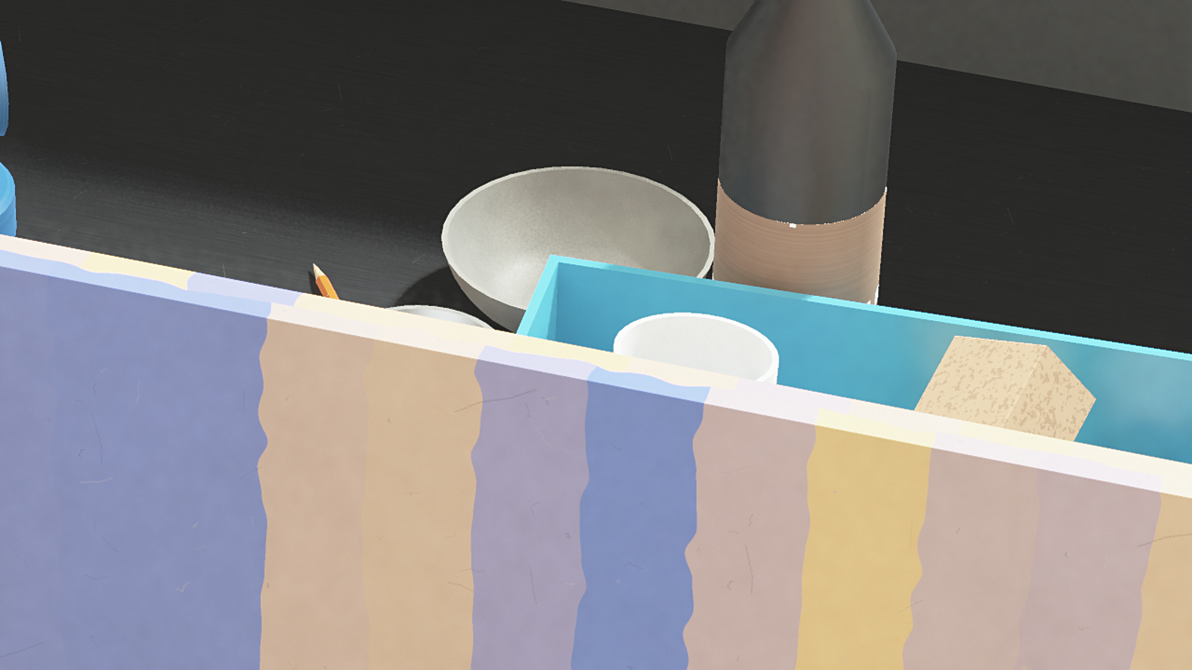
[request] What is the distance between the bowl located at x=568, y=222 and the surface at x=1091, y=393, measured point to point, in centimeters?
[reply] 38 centimeters
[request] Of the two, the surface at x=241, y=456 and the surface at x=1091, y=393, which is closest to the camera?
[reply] The surface at x=241, y=456
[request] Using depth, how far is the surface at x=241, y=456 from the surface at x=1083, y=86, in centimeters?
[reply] 118 centimeters
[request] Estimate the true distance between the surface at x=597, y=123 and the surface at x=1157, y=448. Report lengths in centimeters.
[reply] 50 centimeters
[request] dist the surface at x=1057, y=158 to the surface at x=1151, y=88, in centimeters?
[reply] 9 centimeters
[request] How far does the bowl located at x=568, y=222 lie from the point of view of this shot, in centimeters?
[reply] 277 centimeters
